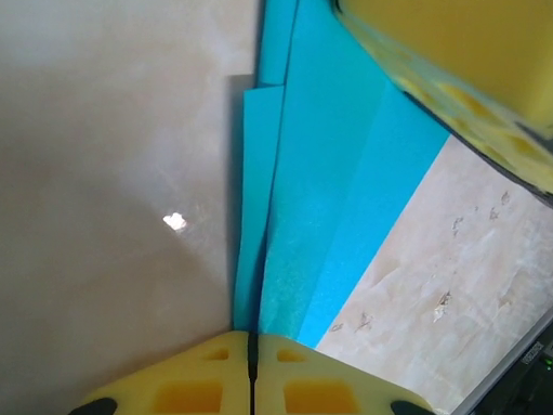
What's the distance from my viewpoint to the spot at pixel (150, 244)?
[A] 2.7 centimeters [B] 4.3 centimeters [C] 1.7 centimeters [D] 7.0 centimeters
[D]

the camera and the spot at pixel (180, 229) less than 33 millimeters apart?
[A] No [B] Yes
[A]

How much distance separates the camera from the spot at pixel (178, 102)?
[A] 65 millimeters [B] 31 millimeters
[A]

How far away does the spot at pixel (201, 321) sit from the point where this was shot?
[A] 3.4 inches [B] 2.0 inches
[A]

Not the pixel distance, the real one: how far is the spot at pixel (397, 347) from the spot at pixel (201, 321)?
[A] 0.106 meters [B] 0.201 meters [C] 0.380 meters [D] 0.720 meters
[A]

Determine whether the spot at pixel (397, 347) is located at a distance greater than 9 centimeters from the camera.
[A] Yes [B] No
[A]

